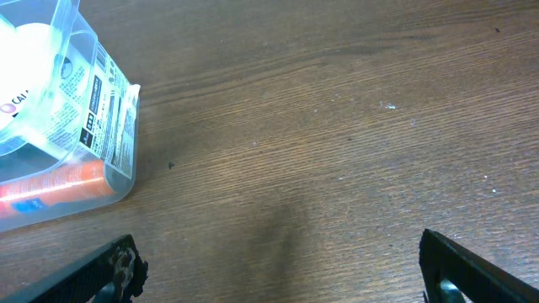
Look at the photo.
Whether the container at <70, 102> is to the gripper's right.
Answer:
no
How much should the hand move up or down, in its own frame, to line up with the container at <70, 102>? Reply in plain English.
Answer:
The end-effector-frame vertical offset from the gripper line to the container at <70, 102> comes out to 1.3 in up.
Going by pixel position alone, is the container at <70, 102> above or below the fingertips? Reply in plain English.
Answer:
In the photo, the container at <70, 102> is above the fingertips.
